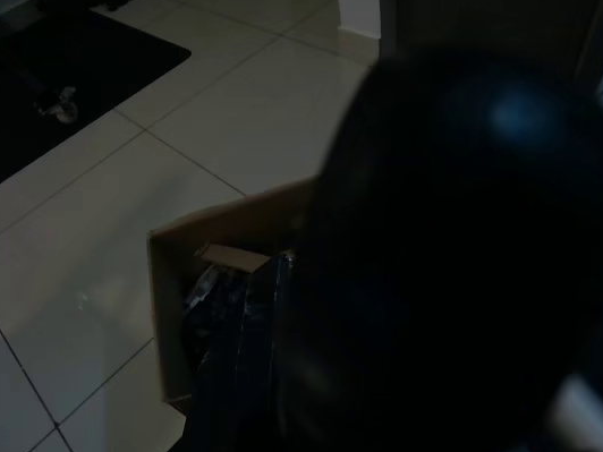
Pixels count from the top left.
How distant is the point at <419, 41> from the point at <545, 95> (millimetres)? 1093 mm
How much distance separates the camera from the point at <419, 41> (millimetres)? 1029 mm
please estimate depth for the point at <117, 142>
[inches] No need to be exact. 42 in
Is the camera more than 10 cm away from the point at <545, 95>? No
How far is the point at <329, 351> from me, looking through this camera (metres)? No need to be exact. 0.07 m
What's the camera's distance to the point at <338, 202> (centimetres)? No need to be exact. 6 cm
